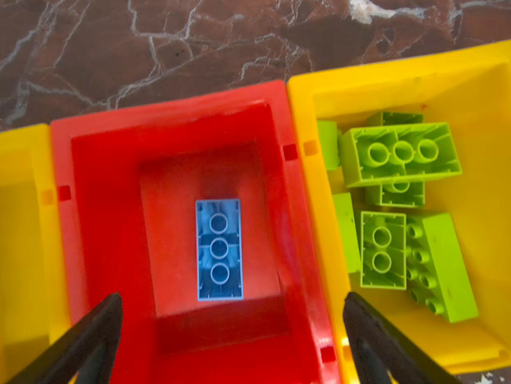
If I poke the lime green lego at (438, 280) on its left side, will it slide toward the centre of the photo?
No.
If the lime green lego at (438, 280) slid a bit rightward in the camera's view, would the room between it and the gripper become smaller or larger?
Larger.
Suppose the lens faces north horizontally: is the yellow bin at (470, 87) more to the west or east of the image centre?
East.
